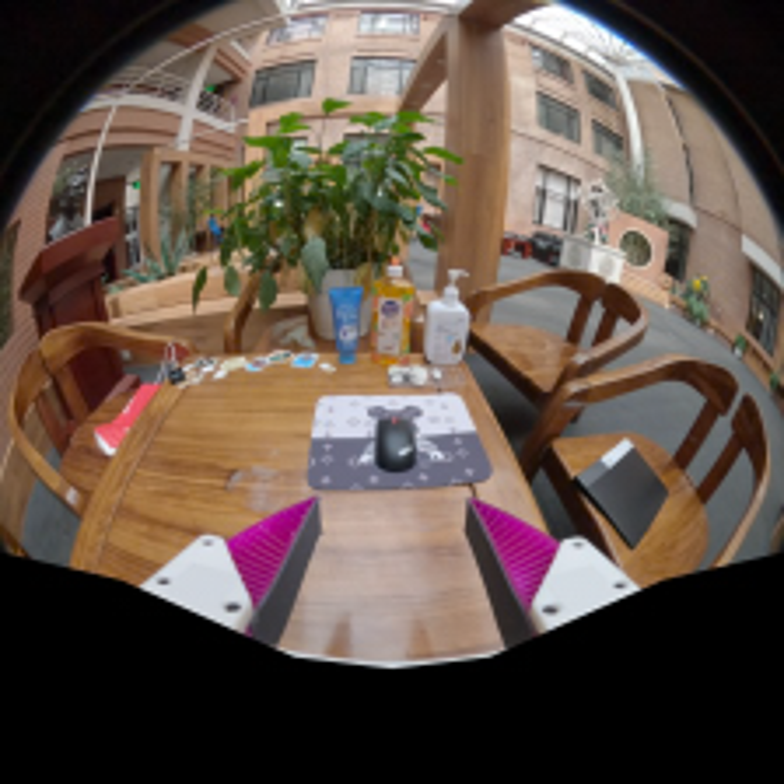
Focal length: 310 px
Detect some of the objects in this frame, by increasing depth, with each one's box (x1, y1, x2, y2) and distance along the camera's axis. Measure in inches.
- black computer mouse: [374, 416, 416, 472]; 16.6 in
- gray mouse pad: [308, 392, 490, 490]; 17.1 in
- black notebook: [574, 438, 668, 550]; 21.4 in
- yellow liquid bottle: [371, 259, 416, 364]; 21.8 in
- blue tube: [329, 287, 364, 364]; 22.7 in
- white pump bottle: [424, 270, 469, 364]; 23.2 in
- wooden chair: [466, 270, 648, 410]; 41.4 in
- wooden chair: [224, 270, 427, 354]; 63.5 in

